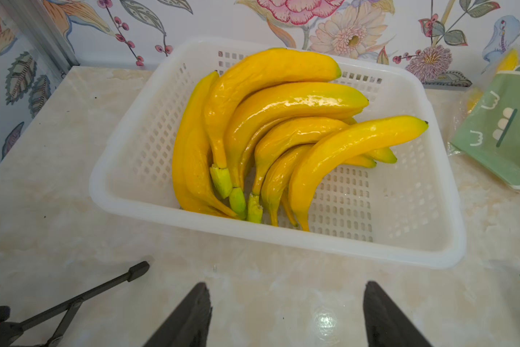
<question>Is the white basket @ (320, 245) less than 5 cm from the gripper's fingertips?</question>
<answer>No</answer>
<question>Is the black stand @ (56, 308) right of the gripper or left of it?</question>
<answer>Easy: left.</answer>
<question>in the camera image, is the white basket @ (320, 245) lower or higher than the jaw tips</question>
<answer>In the camera image, the white basket @ (320, 245) appears higher than the jaw tips.</answer>
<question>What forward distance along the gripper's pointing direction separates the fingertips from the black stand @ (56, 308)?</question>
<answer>That'd be 6.5 cm.</answer>
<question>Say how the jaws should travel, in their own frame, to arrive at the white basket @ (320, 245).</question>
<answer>The gripper should go 2.7 cm to the right, 6.5 cm down and 9.0 cm forward.</answer>
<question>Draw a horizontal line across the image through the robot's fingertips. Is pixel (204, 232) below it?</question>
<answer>No.</answer>
